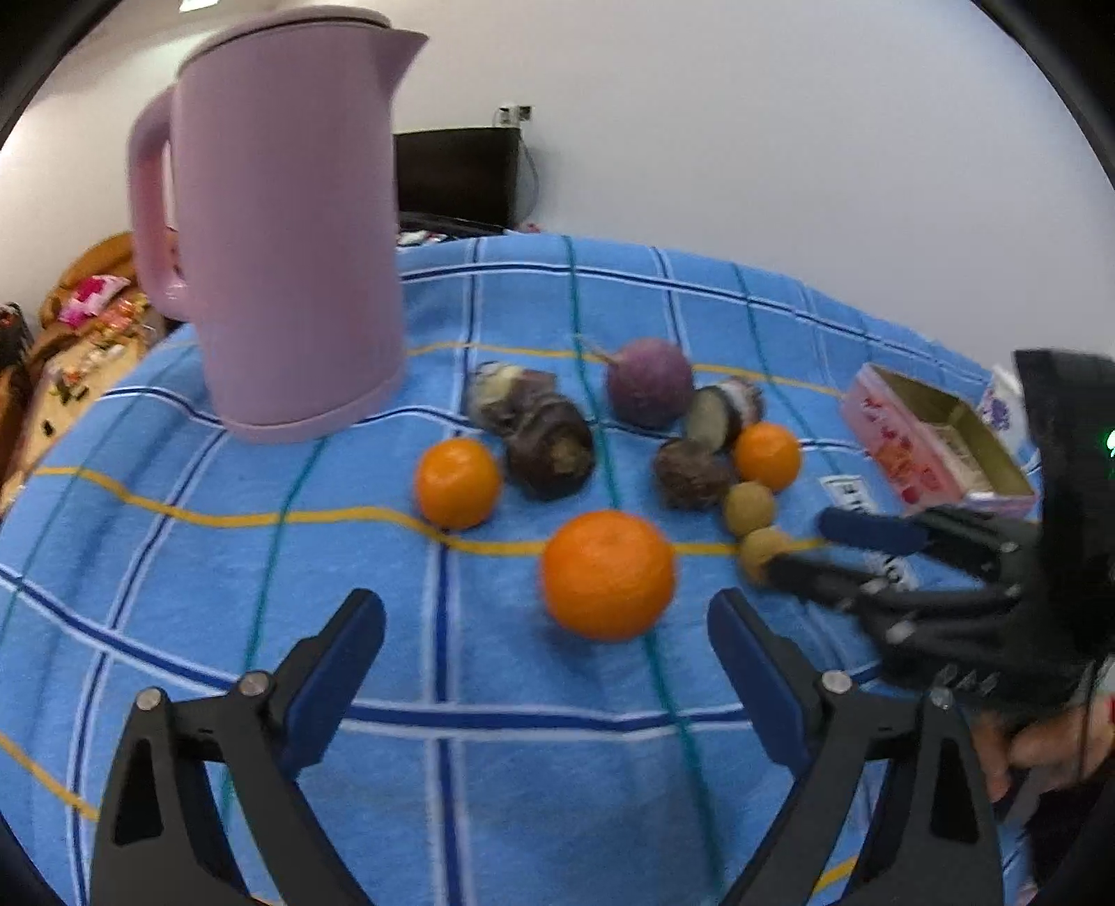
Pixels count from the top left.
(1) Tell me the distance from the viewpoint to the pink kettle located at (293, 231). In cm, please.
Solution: From the viewpoint of this photo, the pink kettle located at (293, 231) is 14.4 cm away.
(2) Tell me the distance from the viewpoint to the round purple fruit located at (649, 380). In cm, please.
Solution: From the viewpoint of this photo, the round purple fruit located at (649, 380) is 21.1 cm away.
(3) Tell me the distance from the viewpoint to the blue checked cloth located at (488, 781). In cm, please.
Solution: From the viewpoint of this photo, the blue checked cloth located at (488, 781) is 10.0 cm away.
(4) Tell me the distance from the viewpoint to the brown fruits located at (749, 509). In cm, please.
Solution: From the viewpoint of this photo, the brown fruits located at (749, 509) is 17.8 cm away.
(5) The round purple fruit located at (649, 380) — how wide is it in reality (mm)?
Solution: The round purple fruit located at (649, 380) has a width of 48 mm.
